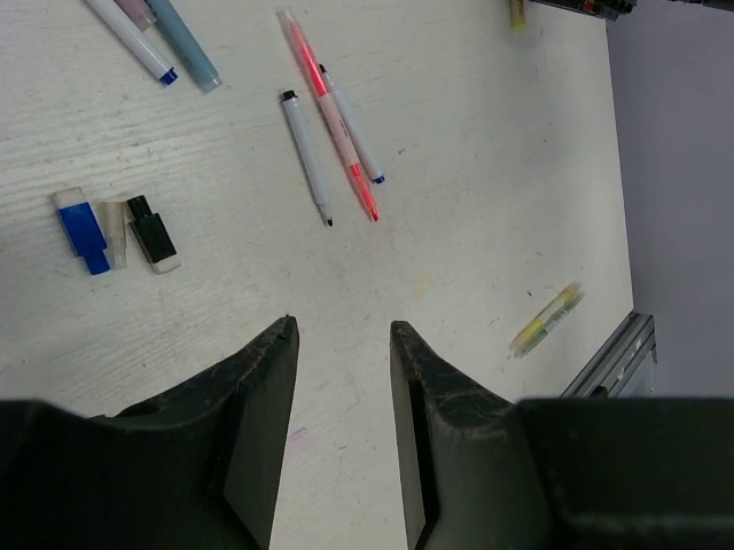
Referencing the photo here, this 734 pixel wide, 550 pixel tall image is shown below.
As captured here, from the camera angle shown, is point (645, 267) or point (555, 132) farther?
point (645, 267)

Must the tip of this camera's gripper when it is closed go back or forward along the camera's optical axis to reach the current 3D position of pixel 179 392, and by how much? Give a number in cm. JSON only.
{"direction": "back", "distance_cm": 6.3}

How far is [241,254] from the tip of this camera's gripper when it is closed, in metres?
0.14

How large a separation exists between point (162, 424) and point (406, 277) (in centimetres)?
30.5

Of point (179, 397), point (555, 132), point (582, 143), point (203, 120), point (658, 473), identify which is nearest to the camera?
point (658, 473)

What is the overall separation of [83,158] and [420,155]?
237 mm

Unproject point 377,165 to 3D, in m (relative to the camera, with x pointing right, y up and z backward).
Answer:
(0.014, 0.081, -0.321)

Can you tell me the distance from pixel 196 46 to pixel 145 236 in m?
0.10

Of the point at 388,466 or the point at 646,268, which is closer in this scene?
the point at 388,466

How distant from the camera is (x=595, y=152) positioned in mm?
565

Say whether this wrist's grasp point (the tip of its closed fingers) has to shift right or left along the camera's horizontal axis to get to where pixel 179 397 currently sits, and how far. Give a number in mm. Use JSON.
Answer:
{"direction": "left", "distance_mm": 28}

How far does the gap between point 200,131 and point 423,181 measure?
18.4 cm

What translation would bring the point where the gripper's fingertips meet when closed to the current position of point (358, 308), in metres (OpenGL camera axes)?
(0.005, -0.005, -0.180)

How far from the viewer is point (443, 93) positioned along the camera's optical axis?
372mm

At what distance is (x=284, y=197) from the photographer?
28.4 cm

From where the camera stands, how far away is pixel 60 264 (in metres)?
0.21

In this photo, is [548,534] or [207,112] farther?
[207,112]

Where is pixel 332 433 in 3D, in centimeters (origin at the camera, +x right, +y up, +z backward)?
(-1.9, -11.1, -32.3)

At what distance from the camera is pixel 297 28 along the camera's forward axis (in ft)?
0.90

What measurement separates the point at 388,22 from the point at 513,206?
21.6cm

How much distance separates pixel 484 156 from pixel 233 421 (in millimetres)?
390

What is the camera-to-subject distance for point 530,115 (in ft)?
1.51

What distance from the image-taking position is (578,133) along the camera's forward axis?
1.743 feet

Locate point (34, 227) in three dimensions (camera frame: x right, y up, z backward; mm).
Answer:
(-147, 24, -202)

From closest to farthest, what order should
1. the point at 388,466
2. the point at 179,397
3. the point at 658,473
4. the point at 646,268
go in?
the point at 658,473
the point at 179,397
the point at 388,466
the point at 646,268

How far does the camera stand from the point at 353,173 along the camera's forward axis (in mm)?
311

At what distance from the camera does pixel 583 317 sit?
575mm
